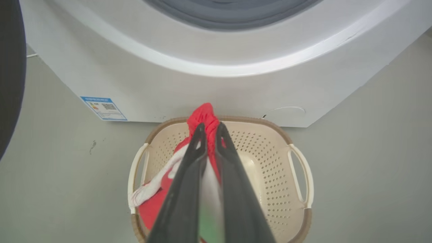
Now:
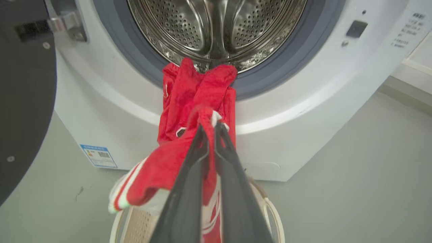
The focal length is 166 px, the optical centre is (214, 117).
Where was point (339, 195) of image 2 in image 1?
[361, 140]
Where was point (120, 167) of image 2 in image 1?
[130, 119]
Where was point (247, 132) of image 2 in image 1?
[275, 69]
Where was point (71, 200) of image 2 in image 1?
[86, 155]
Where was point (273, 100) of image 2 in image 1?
[314, 22]
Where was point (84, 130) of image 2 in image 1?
[79, 79]
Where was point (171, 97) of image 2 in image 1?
moved
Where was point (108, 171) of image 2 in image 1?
[118, 125]
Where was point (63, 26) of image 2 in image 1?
out of view
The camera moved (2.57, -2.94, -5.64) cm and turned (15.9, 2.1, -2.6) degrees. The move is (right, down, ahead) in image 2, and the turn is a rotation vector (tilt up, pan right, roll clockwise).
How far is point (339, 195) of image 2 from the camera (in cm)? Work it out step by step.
Same point in image 1: (361, 140)
Lens distortion: too large to triangulate
Depth ≈ 56.1 cm
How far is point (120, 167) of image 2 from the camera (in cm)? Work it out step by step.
Same point in image 1: (130, 119)
Lens distortion: small
Corrected for the turn = (130, 119) rotated by (-15.9, -2.1, 2.6) degrees = (117, 163)
Parallax in y = 163 − 167 = -4 px, too small to triangulate
Depth ≈ 49.4 cm
